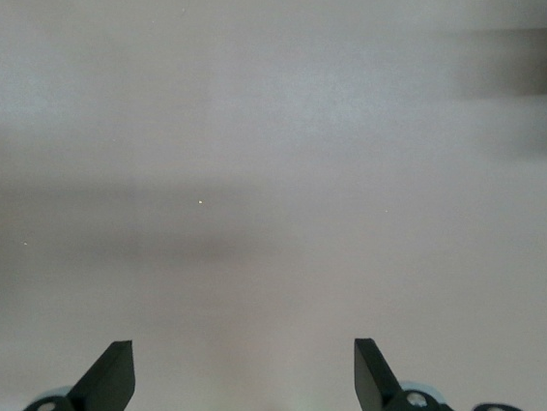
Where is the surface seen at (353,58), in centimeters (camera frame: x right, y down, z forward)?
(12.4, -22.8, 58.3)

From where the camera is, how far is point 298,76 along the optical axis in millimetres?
588

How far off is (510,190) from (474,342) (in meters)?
0.282

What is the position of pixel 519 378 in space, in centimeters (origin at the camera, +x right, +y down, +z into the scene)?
(45.6, 32.1, 69.0)

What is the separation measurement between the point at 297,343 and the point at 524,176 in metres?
0.480

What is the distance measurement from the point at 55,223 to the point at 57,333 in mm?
207

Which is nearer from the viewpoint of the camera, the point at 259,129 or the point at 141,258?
the point at 259,129

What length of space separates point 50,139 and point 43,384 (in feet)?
1.507

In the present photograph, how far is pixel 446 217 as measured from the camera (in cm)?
63.1

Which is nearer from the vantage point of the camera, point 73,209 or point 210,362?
point 73,209

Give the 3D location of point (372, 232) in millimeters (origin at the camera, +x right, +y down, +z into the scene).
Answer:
(168, 46, 636)

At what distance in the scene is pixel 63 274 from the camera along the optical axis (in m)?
0.649

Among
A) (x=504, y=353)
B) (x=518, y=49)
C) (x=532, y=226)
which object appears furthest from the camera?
(x=504, y=353)

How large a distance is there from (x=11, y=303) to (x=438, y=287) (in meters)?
0.761

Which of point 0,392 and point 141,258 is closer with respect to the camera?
point 141,258

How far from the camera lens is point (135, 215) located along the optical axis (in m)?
0.629

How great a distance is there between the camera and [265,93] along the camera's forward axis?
59.3 centimetres

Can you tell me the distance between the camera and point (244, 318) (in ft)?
2.184

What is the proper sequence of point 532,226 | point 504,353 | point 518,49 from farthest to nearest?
point 504,353 → point 532,226 → point 518,49

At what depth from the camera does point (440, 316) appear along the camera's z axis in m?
0.666

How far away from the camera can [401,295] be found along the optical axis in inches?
25.89

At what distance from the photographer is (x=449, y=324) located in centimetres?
66.8

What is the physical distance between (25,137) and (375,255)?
61.5 cm
